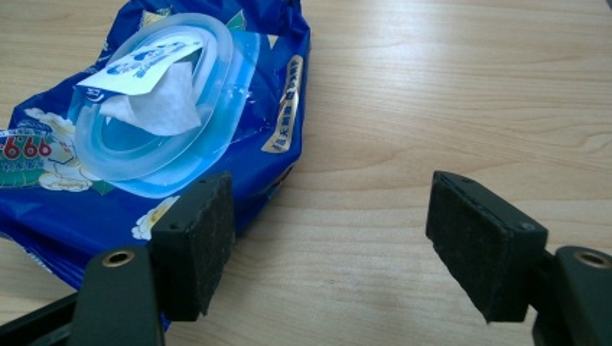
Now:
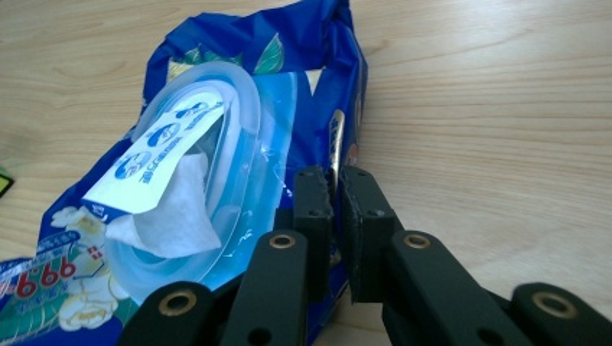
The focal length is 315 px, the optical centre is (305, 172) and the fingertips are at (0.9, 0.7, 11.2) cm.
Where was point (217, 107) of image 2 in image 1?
[194, 44]
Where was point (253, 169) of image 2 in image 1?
[224, 85]
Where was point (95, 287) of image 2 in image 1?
[68, 172]
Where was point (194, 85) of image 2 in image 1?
[172, 29]
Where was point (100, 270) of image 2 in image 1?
[70, 161]
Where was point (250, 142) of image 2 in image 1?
[223, 67]
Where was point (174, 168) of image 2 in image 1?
[165, 70]
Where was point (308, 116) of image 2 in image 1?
[268, 60]
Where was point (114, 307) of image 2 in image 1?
[89, 184]
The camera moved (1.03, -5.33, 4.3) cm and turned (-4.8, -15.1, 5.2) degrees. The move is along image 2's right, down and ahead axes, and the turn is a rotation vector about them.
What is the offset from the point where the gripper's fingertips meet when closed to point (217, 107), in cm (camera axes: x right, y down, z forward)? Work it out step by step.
Same point in image 1: (194, 44)
Lens distortion: small
Without the rotation = (194, 44) rotated by (4.8, 15.1, -5.2) degrees = (267, 28)
Shift in y = 28 - 107 = -79 px
Pixels from centre = 28 - 172 = -144 px
Depth = (focal length * move down - pixels from centre * move ahead) / shift = (315 * (-5.33) - (-144) * 4.3) / (-79) = (-1678.95 - (-619.2)) / (-79) = -1059.75 / (-79) = 13.4 cm
Right of the camera = (x - centre x) * depth / focal length = (217 - 305) * 13.4 / 315 = -3.7 cm
Down from the camera = (y - centre y) * depth / focal length = (107 - 172) * 13.4 / 315 = -2.8 cm
From the fingertips = (right, down, depth) - fingertips = (-3.7, -2.8, 13.4) - (0.9, 0.7, 11.2) = (-4.6, -3.5, 2.2) cm
Between the fingers? no
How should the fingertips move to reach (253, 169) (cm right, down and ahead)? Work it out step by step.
Same point in image 1: (224, 85)
Lens distortion: small
Without the rotation = (224, 85) rotated by (4.8, 15.1, -5.2) degrees = (299, 63)
Shift in y = 63 - 169 = -106 px
Pixels from centre = 63 - 172 = -109 px
Depth = (focal length * move down - pixels from centre * move ahead) / shift = (315 * (-5.33) - (-109) * 4.3) / (-106) = (-1678.95 - (-468.7)) / (-106) = -1210.25 / (-106) = 11.4 cm
Right of the camera = (x - centre x) * depth / focal length = (253 - 305) * 11.4 / 315 = -1.9 cm
Down from the camera = (y - centre y) * depth / focal length = (169 - 172) * 11.4 / 315 = -0.1 cm
From the fingertips = (right, down, depth) - fingertips = (-1.9, -0.1, 11.4) - (0.9, 0.7, 11.2) = (-2.8, -0.8, 0.2) cm
Between the fingers? maybe
